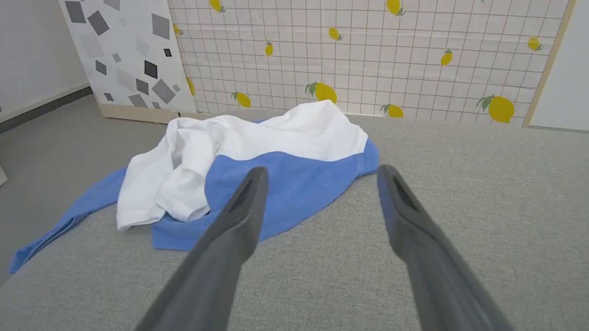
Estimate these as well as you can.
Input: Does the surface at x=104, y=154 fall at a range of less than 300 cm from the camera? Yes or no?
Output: yes
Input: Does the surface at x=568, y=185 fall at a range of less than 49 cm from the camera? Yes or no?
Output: yes
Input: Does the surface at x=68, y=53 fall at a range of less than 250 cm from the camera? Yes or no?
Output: yes
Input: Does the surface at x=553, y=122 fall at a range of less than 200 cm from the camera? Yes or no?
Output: yes
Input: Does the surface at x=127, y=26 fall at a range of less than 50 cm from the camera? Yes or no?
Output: no
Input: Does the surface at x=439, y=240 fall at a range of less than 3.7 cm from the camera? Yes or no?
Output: no
